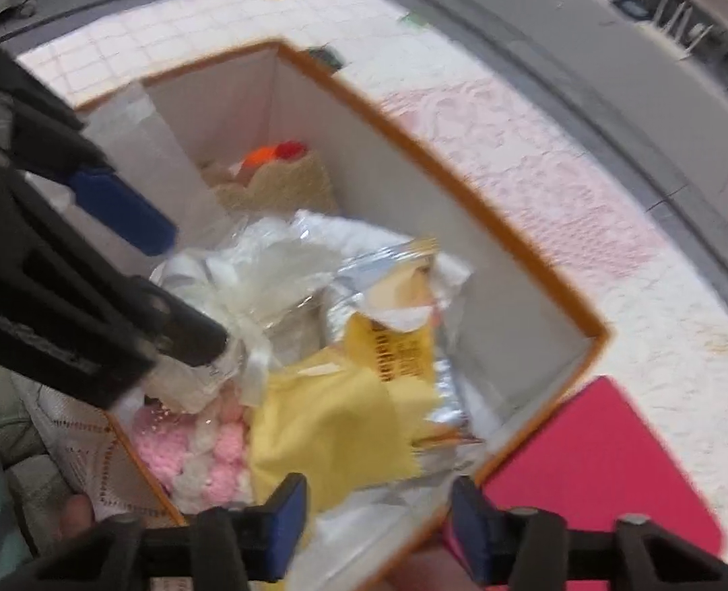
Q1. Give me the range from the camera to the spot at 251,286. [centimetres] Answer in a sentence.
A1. The camera is separated from the spot at 251,286 by 21.5 centimetres.

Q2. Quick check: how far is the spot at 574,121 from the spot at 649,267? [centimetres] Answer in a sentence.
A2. The real-world distance between the spot at 574,121 and the spot at 649,267 is approximately 110.0 centimetres.

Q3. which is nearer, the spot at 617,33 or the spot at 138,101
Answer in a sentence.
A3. Between the spot at 617,33 and the spot at 138,101, the one closer to the camera is the spot at 138,101.

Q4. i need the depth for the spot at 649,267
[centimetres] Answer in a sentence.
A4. From the look of it, the spot at 649,267 is 44.9 centimetres from the camera.

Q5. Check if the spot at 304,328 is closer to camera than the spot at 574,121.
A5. Yes

